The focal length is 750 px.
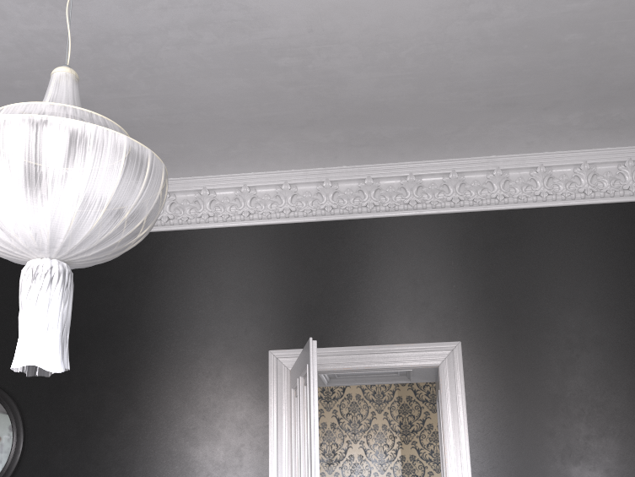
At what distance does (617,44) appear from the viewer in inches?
170

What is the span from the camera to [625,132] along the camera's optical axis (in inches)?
210

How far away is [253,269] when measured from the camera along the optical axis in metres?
5.69

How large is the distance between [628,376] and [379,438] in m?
9.04

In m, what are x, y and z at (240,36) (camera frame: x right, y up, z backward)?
(-0.42, 1.11, -4.20)

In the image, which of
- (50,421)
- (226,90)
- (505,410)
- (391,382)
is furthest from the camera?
(391,382)

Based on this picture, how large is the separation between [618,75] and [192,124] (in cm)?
274

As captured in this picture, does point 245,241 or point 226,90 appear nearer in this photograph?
point 226,90

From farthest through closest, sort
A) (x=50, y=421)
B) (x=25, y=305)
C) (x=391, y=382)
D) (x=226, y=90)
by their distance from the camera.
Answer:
(x=391, y=382)
(x=50, y=421)
(x=226, y=90)
(x=25, y=305)

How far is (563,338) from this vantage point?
523 centimetres

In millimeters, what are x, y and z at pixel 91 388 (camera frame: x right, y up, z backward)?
(-1676, -1114, -5515)

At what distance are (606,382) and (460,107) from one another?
2.13 m

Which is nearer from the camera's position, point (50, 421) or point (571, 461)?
point (571, 461)

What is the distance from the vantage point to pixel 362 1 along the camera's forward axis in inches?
155

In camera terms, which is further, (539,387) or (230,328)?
(230,328)

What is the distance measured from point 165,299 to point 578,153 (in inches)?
129

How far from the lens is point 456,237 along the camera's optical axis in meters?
5.58

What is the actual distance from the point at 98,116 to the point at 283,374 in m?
3.14

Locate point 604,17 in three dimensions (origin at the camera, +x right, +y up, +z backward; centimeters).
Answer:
(155, 119, -409)

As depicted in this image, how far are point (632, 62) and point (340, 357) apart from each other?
271 cm

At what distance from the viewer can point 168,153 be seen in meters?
5.49

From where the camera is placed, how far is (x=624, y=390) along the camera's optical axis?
16.6 feet

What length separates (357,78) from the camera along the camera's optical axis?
4616 mm
